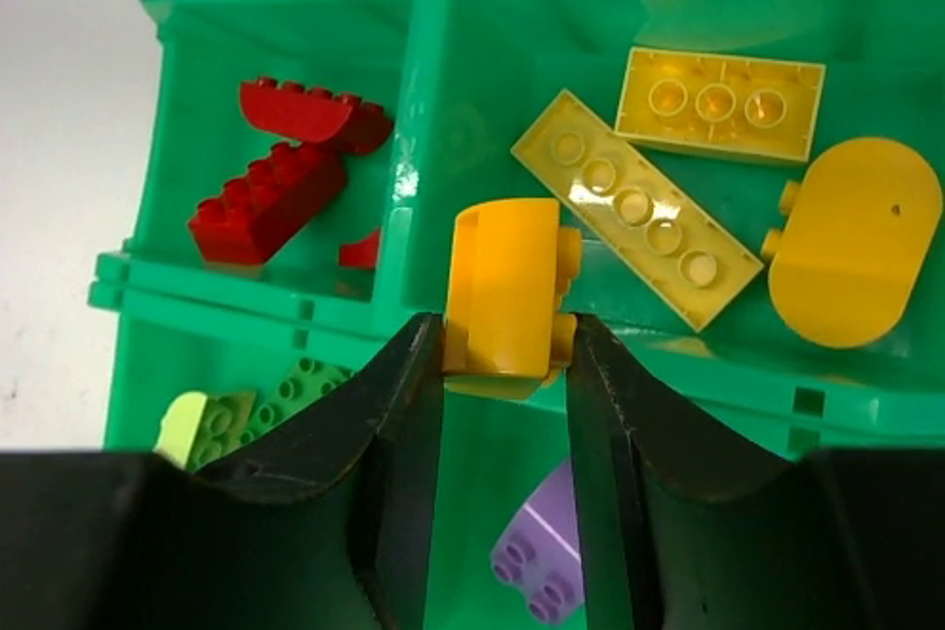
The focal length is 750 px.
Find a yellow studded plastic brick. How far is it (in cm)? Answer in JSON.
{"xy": [644, 217], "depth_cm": 26.2}
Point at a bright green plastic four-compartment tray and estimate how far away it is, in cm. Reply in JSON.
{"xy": [940, 48], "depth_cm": 22.0}
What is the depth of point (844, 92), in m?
0.25
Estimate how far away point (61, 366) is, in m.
0.41
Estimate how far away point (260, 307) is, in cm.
25.4
